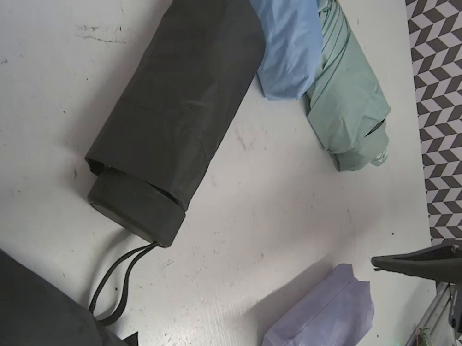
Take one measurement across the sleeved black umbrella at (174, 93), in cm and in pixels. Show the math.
Physical span ≈ 6.7 cm
Opposite edges: (134, 73), (230, 121)
Apparent span = √((230 − 134)² + (121 − 73)²) = 107 px
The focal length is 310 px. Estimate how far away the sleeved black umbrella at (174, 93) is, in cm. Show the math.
Distance from the camera = focal length × physical span / apparent span = 310 × 6.7 / 107 = 19.4 cm
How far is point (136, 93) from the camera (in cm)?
17.5
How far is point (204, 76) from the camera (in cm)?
18.7
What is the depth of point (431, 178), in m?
0.650
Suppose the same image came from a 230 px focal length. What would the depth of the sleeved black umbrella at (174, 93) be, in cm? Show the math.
Distance from the camera = focal length × physical span / apparent span = 230 × 6.7 / 107 = 14.4 cm
